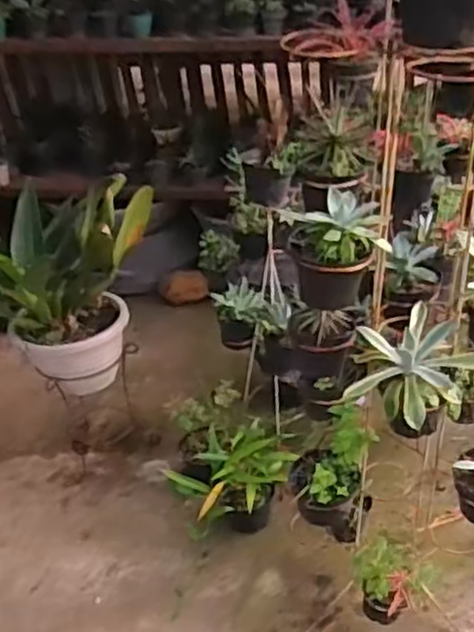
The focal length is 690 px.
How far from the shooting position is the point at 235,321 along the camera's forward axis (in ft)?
6.259

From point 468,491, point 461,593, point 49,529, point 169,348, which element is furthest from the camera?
point 169,348

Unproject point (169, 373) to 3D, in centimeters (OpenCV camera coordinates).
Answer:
(-25.3, 23.5, 271.1)

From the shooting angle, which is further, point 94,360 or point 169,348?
point 169,348

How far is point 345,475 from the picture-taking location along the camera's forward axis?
4.447ft

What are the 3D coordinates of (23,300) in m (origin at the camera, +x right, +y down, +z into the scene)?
(-0.568, -0.022, 1.988)

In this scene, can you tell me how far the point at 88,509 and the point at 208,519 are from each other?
467 mm

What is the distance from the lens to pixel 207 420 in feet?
6.933

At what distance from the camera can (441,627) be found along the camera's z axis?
1585mm

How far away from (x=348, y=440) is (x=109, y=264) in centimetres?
91.9

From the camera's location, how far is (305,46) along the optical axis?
2.093 meters

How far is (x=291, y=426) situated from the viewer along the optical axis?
7.605 feet

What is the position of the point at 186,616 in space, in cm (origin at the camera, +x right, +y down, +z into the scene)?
(-13.6, 77.9, 170.7)

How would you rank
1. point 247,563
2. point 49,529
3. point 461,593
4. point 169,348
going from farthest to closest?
point 169,348, point 49,529, point 247,563, point 461,593

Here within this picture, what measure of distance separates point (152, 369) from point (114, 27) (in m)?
1.205

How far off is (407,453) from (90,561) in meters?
1.022

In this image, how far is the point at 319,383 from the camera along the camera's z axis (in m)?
1.653

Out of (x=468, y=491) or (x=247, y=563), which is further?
(x=247, y=563)

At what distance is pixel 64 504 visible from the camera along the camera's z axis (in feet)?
7.142

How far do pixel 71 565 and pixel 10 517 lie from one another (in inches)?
13.13

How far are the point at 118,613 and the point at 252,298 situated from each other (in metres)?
0.904

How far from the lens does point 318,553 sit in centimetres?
186.6

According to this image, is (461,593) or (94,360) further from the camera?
(94,360)
